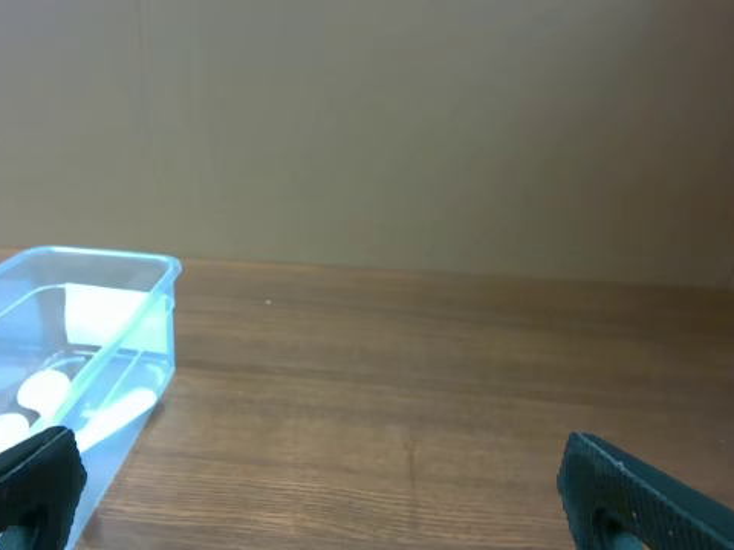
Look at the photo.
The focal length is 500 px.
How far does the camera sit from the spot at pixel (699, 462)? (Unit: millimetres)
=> 385 millimetres
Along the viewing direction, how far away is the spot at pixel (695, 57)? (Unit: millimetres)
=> 560 millimetres
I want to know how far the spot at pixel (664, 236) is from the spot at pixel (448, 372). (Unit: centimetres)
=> 38.3 centimetres
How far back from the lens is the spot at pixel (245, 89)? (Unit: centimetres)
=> 53.7 centimetres
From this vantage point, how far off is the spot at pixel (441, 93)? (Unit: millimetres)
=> 556 millimetres
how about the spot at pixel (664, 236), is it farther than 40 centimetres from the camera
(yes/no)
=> Yes
